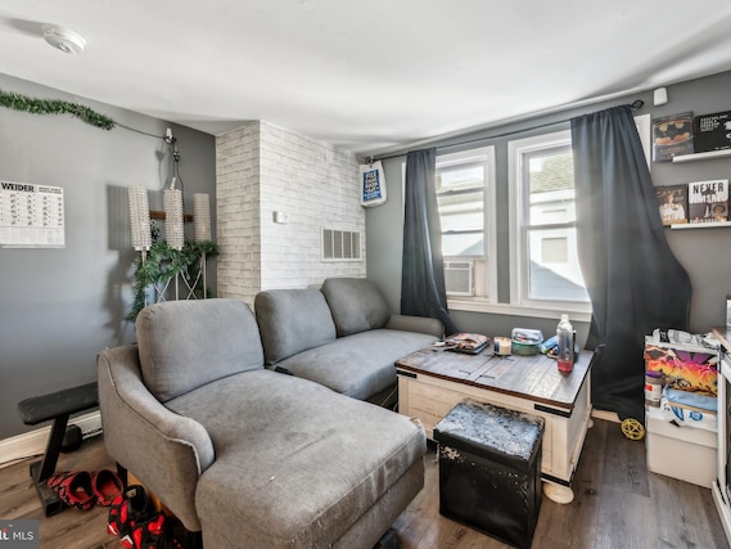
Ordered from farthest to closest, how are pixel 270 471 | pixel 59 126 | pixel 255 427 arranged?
1. pixel 59 126
2. pixel 255 427
3. pixel 270 471

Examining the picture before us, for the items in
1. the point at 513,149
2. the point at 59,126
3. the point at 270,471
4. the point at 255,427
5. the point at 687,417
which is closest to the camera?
the point at 270,471

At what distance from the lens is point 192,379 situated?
1715 mm

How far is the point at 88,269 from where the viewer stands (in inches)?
91.5

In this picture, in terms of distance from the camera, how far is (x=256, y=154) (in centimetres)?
278

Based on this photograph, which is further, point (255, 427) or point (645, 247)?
point (645, 247)

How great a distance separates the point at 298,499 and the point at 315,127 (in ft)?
9.32

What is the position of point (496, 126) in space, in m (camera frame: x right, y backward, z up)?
(1.18, -2.94, 1.34)

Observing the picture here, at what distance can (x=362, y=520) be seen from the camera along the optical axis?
1.15m

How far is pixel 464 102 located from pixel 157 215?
8.59 feet

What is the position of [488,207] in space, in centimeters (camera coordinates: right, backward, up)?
(113, -300, 62)

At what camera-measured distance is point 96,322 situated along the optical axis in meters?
2.38

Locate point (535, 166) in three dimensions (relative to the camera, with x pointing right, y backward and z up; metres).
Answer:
(1.47, -2.82, 0.94)

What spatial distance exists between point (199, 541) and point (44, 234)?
84.2 inches

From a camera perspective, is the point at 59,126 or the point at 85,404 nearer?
the point at 85,404

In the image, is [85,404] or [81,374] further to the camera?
[81,374]

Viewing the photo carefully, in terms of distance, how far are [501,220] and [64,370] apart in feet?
11.8

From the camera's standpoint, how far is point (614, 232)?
239 centimetres

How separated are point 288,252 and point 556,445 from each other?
2.41 metres

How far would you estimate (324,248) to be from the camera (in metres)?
3.35

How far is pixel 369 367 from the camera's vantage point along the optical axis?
7.28 feet

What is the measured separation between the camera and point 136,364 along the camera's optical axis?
5.50 ft

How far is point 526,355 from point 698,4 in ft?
6.71
